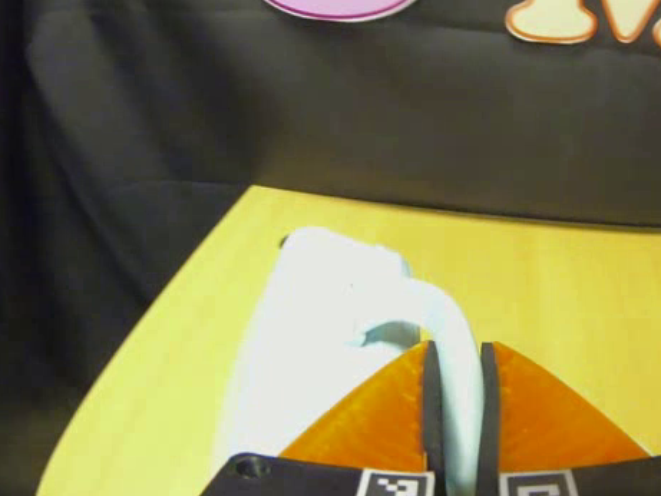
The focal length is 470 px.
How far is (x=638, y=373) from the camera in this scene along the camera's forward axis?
41.7 cm

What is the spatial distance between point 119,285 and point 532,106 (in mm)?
884

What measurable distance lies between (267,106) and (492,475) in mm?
653

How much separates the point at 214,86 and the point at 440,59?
0.34 meters

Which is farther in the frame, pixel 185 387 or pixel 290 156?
pixel 290 156

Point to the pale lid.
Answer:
[310,347]

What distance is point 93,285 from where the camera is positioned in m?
0.85

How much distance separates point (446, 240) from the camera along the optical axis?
2.098 feet

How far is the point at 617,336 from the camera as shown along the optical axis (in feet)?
1.52

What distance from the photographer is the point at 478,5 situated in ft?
1.48

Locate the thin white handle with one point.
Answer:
[453,336]

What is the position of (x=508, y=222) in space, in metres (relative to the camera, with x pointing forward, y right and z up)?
(0.659, 0.268, 0.039)

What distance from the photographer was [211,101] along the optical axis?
2.195 ft

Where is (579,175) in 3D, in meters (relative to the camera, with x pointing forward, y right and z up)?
(0.606, 0.372, 0.115)

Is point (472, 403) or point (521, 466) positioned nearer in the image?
point (521, 466)

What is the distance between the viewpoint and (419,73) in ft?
1.79

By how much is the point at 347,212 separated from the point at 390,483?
64.4 cm

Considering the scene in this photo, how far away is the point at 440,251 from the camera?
0.62 meters

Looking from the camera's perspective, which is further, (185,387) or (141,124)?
(141,124)
